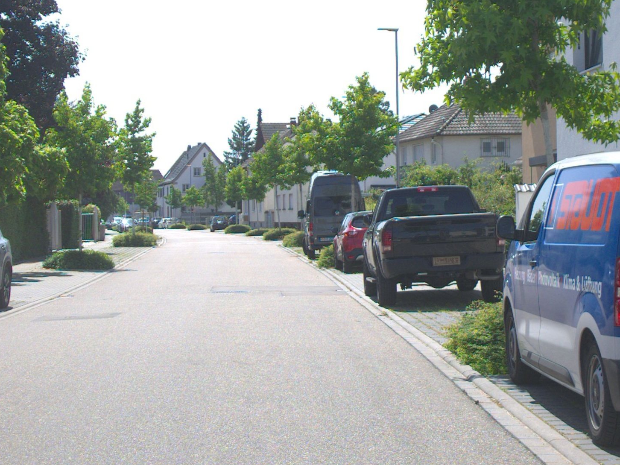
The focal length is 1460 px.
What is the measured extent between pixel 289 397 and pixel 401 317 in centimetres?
986

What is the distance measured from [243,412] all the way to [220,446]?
1658 mm

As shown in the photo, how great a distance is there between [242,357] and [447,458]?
20.8 feet

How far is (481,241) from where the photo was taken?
902 inches

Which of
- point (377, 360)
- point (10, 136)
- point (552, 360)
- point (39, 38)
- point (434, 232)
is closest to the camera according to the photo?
point (552, 360)

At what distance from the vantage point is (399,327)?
19712 millimetres

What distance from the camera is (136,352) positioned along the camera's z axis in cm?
1583

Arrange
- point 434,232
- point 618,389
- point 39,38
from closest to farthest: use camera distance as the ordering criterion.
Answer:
1. point 618,389
2. point 434,232
3. point 39,38

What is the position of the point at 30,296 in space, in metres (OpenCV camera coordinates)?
(-5.64, 1.29, 29.36)

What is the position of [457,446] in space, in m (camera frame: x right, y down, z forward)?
(0.96, 1.38, 9.54)

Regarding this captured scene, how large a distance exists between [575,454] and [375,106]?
3394 centimetres

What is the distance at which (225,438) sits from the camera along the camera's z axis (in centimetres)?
989

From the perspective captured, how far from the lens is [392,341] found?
17384 mm

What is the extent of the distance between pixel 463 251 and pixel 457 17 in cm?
900

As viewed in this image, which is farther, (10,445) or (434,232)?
(434,232)

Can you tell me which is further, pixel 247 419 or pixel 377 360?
pixel 377 360

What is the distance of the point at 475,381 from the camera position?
44.0ft

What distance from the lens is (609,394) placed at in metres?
9.24

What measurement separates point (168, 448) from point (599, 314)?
2.88m

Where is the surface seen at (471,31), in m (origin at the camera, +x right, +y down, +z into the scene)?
(1.50, -1.85, 13.60)

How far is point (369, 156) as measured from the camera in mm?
42698

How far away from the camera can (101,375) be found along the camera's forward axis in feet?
44.4

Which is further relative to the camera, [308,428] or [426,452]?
[308,428]
